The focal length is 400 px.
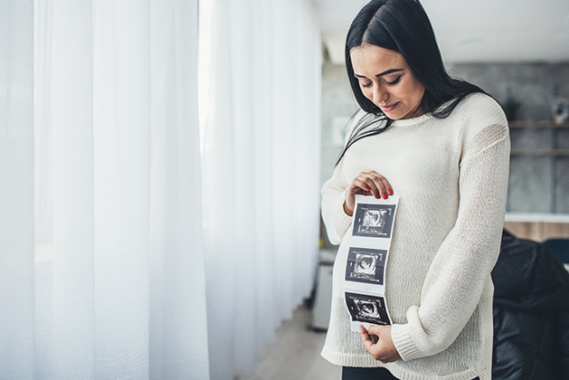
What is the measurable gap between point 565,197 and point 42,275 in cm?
605

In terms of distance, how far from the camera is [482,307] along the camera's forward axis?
778 millimetres

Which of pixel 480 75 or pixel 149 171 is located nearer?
pixel 149 171

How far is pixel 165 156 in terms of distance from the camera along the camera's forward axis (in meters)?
1.23

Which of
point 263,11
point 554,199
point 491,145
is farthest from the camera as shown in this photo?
point 554,199

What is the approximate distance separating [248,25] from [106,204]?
130 centimetres

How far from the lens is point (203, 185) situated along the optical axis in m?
1.69

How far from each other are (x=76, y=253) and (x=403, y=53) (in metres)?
0.78

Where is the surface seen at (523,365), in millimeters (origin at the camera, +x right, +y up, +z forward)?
(890, -654, 1518)

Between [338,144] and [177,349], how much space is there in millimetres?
3964

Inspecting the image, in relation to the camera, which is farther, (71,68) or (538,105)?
(538,105)

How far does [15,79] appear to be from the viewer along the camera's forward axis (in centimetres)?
73

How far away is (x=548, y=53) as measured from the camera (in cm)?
500

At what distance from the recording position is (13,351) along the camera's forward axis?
2.38 ft

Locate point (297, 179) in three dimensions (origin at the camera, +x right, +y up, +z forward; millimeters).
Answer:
(94, 78, 3046)

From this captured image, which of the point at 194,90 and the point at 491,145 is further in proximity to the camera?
the point at 194,90

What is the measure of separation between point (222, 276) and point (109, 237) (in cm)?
77

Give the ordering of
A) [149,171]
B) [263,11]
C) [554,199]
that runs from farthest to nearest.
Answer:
[554,199], [263,11], [149,171]

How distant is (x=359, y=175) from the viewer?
2.77 ft

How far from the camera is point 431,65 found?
2.64ft

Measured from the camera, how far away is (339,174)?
1.01 metres

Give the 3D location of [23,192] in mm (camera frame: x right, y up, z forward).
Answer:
(-494, -4, 744)

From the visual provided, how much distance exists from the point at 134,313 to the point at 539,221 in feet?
17.2
